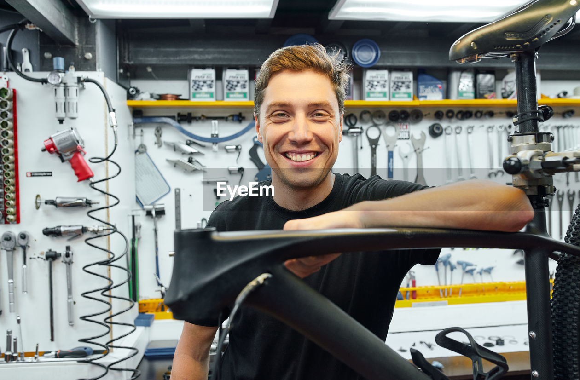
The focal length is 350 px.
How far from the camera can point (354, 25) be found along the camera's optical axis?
8.12 feet

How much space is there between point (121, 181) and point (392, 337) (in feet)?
6.19

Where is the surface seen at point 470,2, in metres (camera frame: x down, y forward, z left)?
(-0.96, 1.81, -0.92)

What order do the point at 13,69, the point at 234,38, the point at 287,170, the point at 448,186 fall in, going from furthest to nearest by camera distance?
the point at 234,38 > the point at 13,69 > the point at 287,170 > the point at 448,186

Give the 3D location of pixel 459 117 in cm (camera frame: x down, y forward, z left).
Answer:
(-52, 256, -122)

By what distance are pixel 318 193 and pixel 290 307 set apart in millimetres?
626

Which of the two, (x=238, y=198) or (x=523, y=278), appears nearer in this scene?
(x=238, y=198)

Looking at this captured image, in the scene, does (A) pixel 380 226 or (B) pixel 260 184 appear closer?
(A) pixel 380 226

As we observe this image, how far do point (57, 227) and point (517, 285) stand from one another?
2964mm

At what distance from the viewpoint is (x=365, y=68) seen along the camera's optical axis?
2.39 meters

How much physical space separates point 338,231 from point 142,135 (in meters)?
2.28

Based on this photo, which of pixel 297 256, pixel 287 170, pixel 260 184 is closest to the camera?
pixel 297 256

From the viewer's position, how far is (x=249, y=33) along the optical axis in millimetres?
2385

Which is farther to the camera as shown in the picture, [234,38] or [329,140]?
[234,38]

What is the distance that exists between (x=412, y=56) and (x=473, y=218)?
2.20m

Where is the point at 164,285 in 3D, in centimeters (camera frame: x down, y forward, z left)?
(64, 238, 84)

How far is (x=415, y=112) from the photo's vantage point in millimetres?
2530

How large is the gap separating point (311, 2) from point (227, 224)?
69.8 inches

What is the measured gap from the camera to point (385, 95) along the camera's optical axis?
2.36 m

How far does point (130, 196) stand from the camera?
2270 millimetres

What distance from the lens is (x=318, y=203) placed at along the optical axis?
1.01 meters

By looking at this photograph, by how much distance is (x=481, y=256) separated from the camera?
2.58 m

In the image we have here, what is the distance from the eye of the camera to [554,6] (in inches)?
20.1
